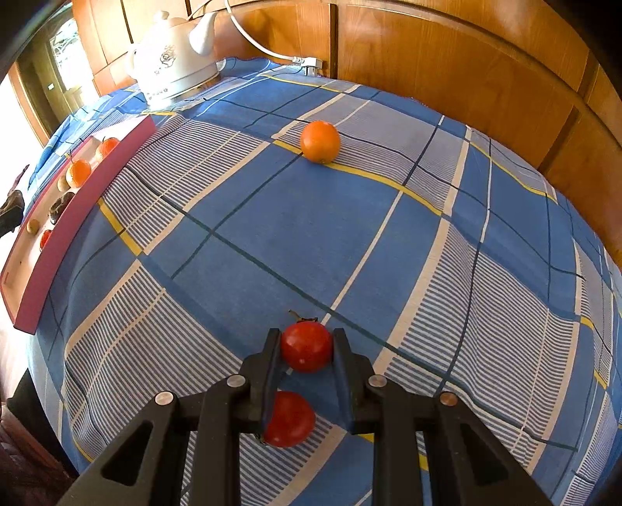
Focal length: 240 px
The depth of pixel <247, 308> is 13 centimeters.
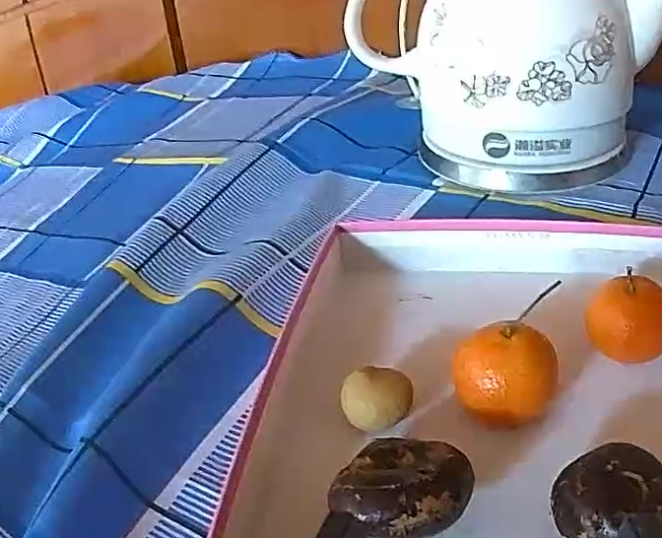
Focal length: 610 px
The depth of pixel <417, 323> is 29 centimeters.
